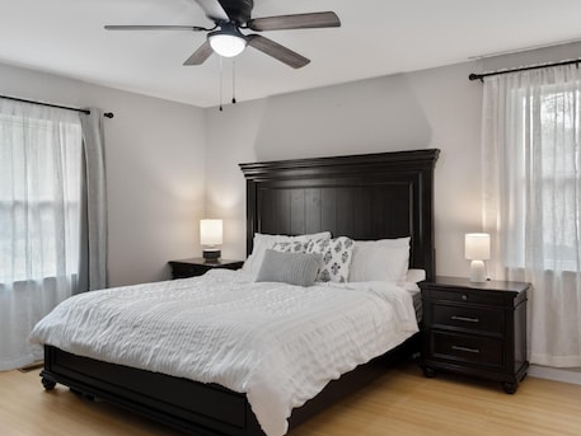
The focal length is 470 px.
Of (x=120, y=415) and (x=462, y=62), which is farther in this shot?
(x=462, y=62)

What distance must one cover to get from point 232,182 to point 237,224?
1.67 feet

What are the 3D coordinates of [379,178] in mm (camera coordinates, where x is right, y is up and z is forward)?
(834, 372, 4377)

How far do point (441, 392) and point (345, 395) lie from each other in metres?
0.86

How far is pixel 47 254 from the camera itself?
431 centimetres

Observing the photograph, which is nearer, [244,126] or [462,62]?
[462,62]

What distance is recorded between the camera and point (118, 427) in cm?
292

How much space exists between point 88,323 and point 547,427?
9.74 feet

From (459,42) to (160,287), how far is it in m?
3.01

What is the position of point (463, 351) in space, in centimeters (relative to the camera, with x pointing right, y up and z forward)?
(132, -101, 359)

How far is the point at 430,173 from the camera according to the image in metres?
4.14

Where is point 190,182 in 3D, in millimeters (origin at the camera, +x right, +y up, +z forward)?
(-1217, 435, 5679)

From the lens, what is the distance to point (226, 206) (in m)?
5.66

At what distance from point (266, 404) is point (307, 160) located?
2.94 m

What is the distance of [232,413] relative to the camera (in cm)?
249

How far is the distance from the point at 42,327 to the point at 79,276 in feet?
3.68

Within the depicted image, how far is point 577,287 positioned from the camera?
3.52 m

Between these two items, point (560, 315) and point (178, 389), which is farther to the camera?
point (560, 315)

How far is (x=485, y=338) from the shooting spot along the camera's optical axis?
3.49 metres

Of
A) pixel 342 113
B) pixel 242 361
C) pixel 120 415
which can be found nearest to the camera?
pixel 242 361

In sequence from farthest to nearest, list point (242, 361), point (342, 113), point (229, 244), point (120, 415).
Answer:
point (229, 244) → point (342, 113) → point (120, 415) → point (242, 361)

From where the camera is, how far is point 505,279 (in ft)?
12.7

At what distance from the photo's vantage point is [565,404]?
3207 millimetres
